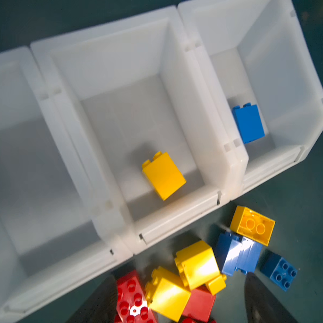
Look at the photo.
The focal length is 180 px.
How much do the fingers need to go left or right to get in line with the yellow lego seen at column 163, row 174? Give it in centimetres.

left 1.5

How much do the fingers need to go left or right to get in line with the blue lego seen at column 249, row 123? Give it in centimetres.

right 8.7

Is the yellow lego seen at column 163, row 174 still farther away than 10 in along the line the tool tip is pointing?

no

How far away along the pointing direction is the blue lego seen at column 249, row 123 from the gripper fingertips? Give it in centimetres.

15.8

